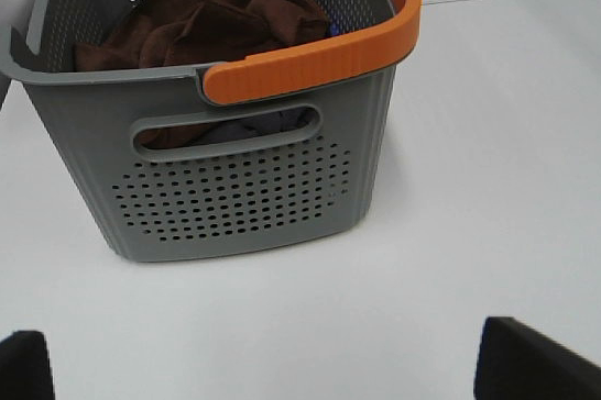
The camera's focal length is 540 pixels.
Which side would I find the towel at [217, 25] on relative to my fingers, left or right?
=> Left
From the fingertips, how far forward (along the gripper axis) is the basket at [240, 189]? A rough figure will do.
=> Around 27 centimetres
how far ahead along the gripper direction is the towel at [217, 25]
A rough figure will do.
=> Around 41 centimetres
